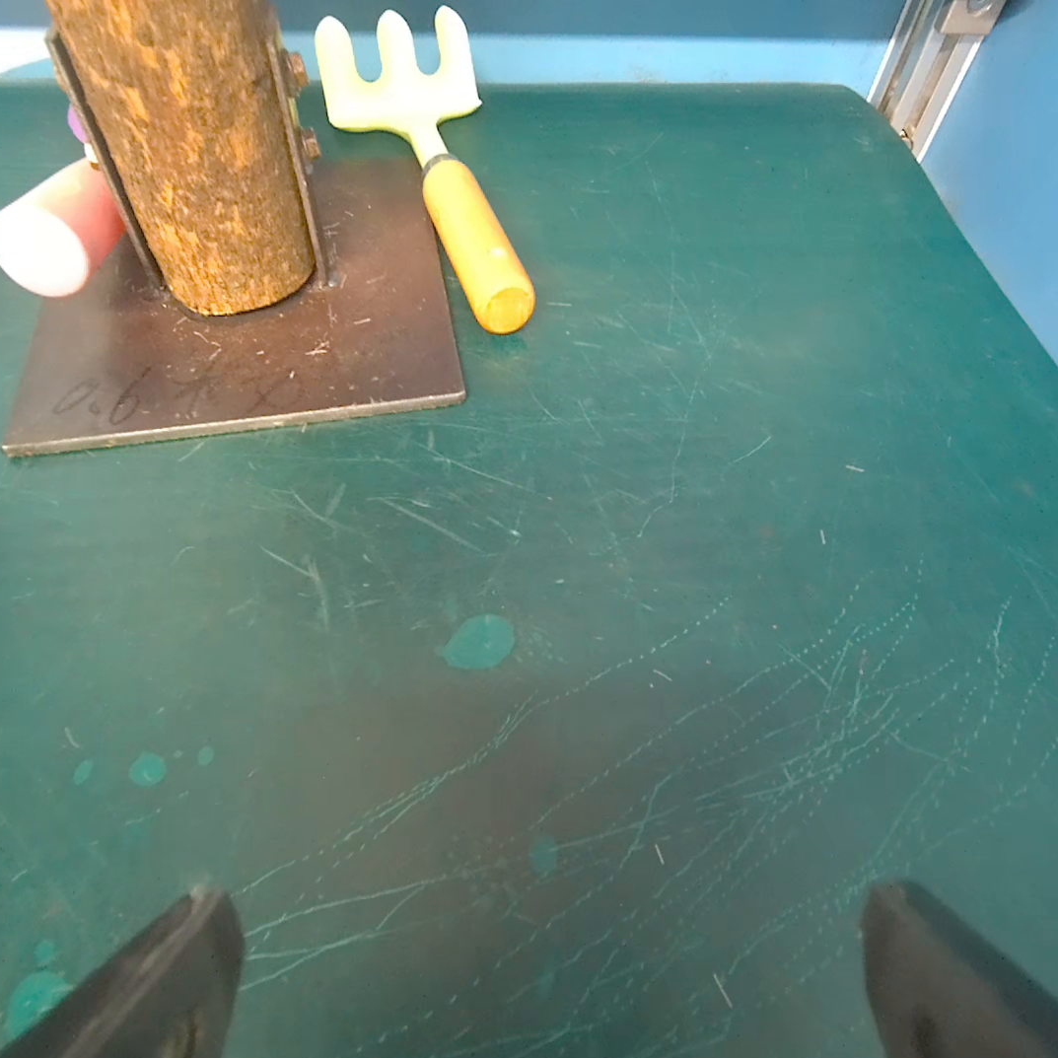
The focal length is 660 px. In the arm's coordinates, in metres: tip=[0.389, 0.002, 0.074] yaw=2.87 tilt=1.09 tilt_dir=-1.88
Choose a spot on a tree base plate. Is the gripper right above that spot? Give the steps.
Tree base plate: at (247, 379)
Where the gripper would land: (517, 994)
Gap right in the picture ≈ -0.099 m
Gap up in the picture ≈ 0.173 m
Picture right, in the arm's axes = (cos(yaw), sin(yaw)) = (cos(2.87), sin(2.87)) = (-0.963, 0.268)
Picture up, in the arm's axes = (-sin(yaw), cos(yaw)) = (-0.268, -0.963)
Move = gap right · picture right + gap up · picture up = -0.099 · (-0.963, 0.268) + 0.173 · (-0.268, -0.963) = (0.049, -0.193) m
Target = tip + move = (0.389, 0.002) + (0.049, -0.193) = (0.438, -0.191) m
Distance to move = √(0.049² + (-0.193)²) = 0.199 m
Lined up (within 0.02 m)? 0.199 ≥ 0.02, so no
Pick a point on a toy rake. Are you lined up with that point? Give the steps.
Toy rake: at (462, 227)
Where the gripper would land: (517, 994)
Gap right in the picture ≈ -0.029 m
Gap up in the picture ≈ 0.246 m
Picture right, in the arm's axes = (cos(yaw), sin(yaw)) = (cos(2.87), sin(2.87)) = (-0.963, 0.268)
Picture up, in the arm's axes = (-sin(yaw), cos(yaw)) = (-0.268, -0.963)
Move = gap right · picture right + gap up · picture up = -0.029 · (-0.963, 0.268) + 0.246 · (-0.268, -0.963) = (-0.038, -0.245) m
Target = tip + move = (0.389, 0.002) + (-0.038, -0.245) = (0.351, -0.243) m
Distance to move = √((-0.038)² + (-0.245)²) = 0.248 m
Lined up (within 0.02 m)? 0.248 ≥ 0.02, so no
